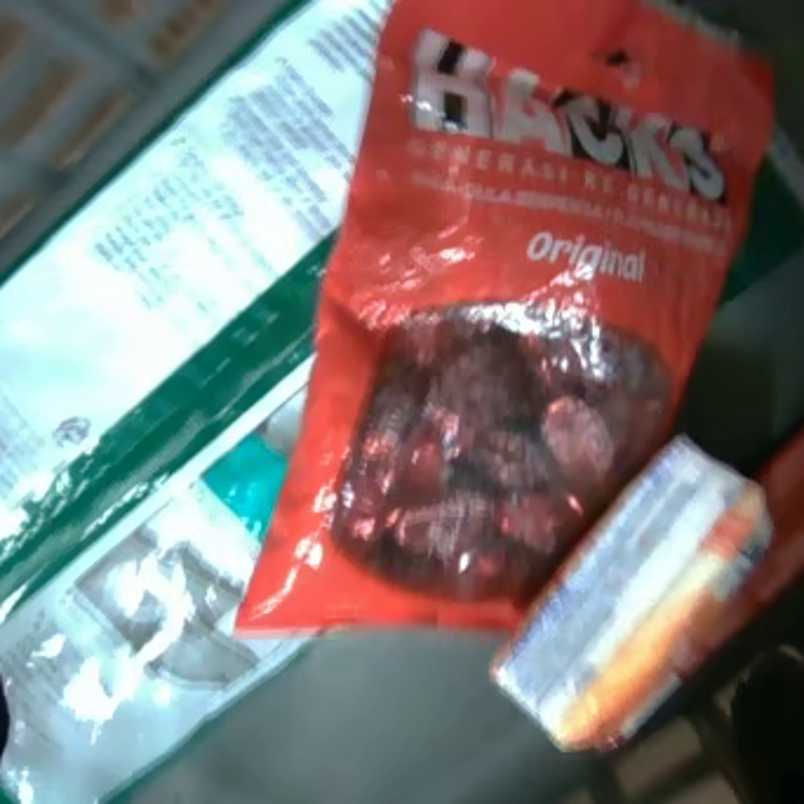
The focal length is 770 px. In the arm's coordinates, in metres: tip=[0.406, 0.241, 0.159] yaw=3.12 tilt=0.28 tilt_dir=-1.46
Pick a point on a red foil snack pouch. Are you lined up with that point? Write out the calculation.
Red foil snack pouch: pixel (570, 130)
Where the gripper would land: (374, 501)
Error right in the image ≈ 0.042 m
Error up in the image ≈ 0.085 m
Image right, in the arm's axes = (cos(yaw), sin(yaw)) = (cos(3.12), sin(3.12)) = (-1.000, 0.022)
Image up, in the arm's axes = (-sin(yaw), cos(yaw)) = (-0.022, -1.000)
Move = error right * image right + error up * image up = 0.042 * (-1.000, 0.022) + 0.085 * (-0.022, -1.000) = (-0.044, -0.084) m
New position = tip + move = (0.406, 0.241) + (-0.044, -0.084) = (0.362, 0.157) m
Distance to move = sqrt((-0.044)^2 + (-0.084)^2) = 0.095 m
Lined up (within 0.02 m)? 0.095 >= 0.02, so no
